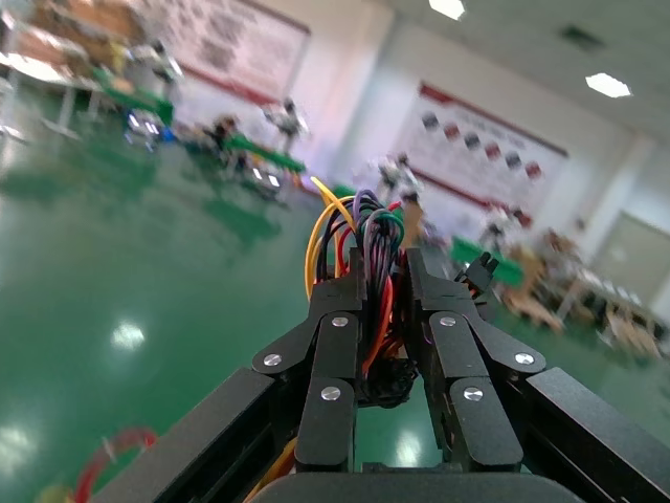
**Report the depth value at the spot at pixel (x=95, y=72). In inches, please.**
226.9 inches

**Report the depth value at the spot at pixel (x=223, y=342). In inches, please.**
103.2 inches

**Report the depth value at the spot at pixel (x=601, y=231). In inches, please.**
288.4 inches

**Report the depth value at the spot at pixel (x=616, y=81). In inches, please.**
241.1 inches

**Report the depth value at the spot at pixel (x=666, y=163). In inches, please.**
279.5 inches

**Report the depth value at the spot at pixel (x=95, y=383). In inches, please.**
79.2 inches

